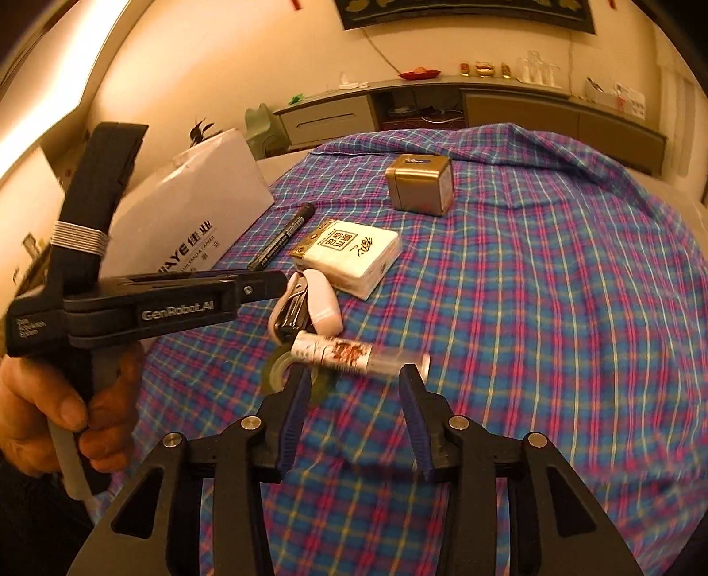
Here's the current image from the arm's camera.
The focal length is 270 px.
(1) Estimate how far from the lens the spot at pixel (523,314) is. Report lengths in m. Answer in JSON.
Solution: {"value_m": 0.151}
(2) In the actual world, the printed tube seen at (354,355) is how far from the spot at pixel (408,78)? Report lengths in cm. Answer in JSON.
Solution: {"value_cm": 160.1}
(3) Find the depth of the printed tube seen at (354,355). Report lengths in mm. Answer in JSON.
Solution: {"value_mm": 152}
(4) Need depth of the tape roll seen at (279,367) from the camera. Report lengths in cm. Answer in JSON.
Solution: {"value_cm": 17.2}
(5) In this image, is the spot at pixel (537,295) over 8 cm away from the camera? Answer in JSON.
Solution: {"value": true}
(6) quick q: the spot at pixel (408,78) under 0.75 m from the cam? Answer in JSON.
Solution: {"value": false}
